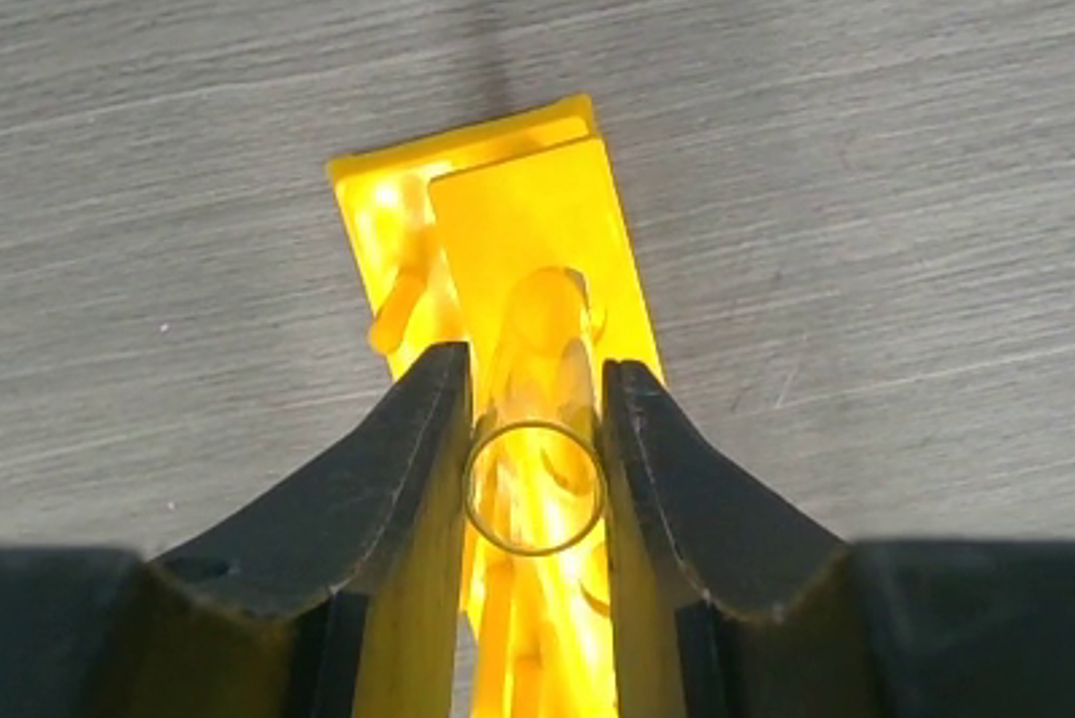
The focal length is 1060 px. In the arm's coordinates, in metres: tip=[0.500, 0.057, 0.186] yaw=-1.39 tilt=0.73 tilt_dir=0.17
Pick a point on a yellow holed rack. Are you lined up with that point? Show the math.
Yellow holed rack: at (490, 243)
Going straight down, the gripper lands at: (532, 381)
Offset right in the picture ≈ -0.010 m
Offset up in the picture ≈ 0.009 m
Picture right, in the arm's axes = (cos(yaw), sin(yaw)) = (cos(-1.39), sin(-1.39)) = (0.180, -0.984)
Picture up, in the arm's axes = (-sin(yaw), cos(yaw)) = (0.984, 0.180)
Move = offset right × picture right + offset up × picture up = -0.010 × (0.180, -0.984) + 0.009 × (0.984, 0.180) = (0.007, 0.011) m
Target = tip + move = (0.500, 0.057) + (0.007, 0.011) = (0.507, 0.068) m
Length of the move = √(0.007² + 0.011²) = 0.013 m
Lined up (within 0.02 m)? 0.013 < 0.02, so yes
